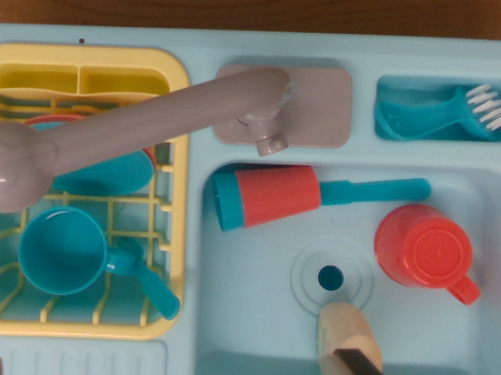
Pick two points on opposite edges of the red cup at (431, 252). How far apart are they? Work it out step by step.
Physical span ≈ 4.8 cm
Edge pixels: (421, 286), (443, 216)
Apparent span = √((443 − 421)² + (286 − 216)²) = 73 px
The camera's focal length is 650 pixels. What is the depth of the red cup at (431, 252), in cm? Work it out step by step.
Distance = focal length × physical span / apparent span = 650 × 4.8 / 73 = 42.7 cm
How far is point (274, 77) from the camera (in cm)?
27.8
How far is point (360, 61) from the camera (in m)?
0.41
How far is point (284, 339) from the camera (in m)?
0.47
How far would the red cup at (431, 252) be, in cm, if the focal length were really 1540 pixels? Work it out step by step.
Distance = focal length × physical span / apparent span = 1540 × 4.8 / 73 = 101.3 cm
